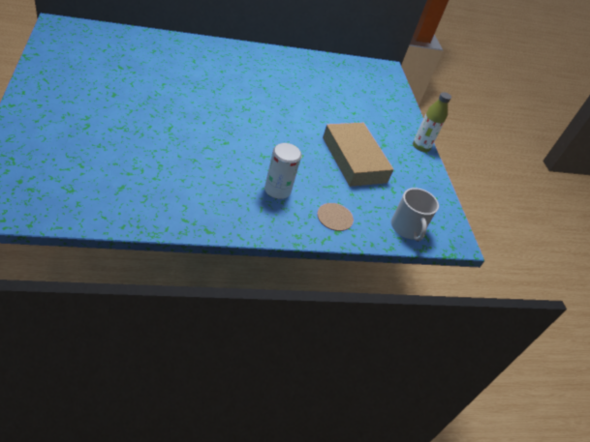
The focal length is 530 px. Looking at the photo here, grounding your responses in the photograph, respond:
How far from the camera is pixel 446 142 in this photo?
2756 mm

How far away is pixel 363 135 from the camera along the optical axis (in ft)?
4.67

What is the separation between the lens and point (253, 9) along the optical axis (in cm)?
165.2

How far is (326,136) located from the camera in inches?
56.37

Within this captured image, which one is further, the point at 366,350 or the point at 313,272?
the point at 313,272

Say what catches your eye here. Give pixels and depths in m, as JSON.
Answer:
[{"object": "coaster", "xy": [335, 217], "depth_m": 1.255}, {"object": "bottle", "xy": [432, 124], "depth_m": 1.445}, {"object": "box", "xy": [357, 154], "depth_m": 1.363}, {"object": "mug", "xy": [414, 220], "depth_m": 1.219}]

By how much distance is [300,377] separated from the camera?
1111 mm

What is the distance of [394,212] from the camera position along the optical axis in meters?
1.28

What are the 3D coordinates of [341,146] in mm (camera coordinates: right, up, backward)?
(119, 191, -1372)

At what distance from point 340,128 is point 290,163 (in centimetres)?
30.5

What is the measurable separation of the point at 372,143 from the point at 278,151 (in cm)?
32.9

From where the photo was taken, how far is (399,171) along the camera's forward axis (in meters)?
1.43

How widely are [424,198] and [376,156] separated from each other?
0.602ft

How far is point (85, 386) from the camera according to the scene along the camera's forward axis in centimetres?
104.5

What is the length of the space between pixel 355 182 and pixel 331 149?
0.13 meters

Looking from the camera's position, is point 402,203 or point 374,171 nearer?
point 402,203

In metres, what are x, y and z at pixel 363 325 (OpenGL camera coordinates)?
(0.126, -0.192, -0.979)
